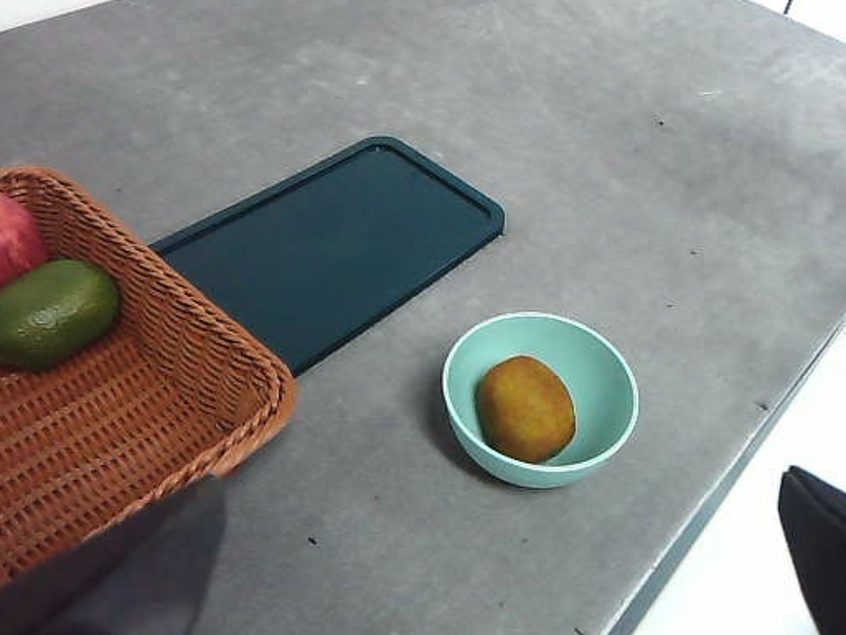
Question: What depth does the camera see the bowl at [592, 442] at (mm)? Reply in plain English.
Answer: The z-distance from the camera to the bowl is 467 millimeters.

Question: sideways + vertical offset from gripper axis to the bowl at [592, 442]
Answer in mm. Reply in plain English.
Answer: In gripper coordinates, pointing the fingers straight at the bowl at [592, 442] calls for a shift of 53 millimeters to the right and 169 millimeters down.

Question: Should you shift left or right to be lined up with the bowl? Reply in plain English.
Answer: To grasp the bowl, the jaws have to slide right.

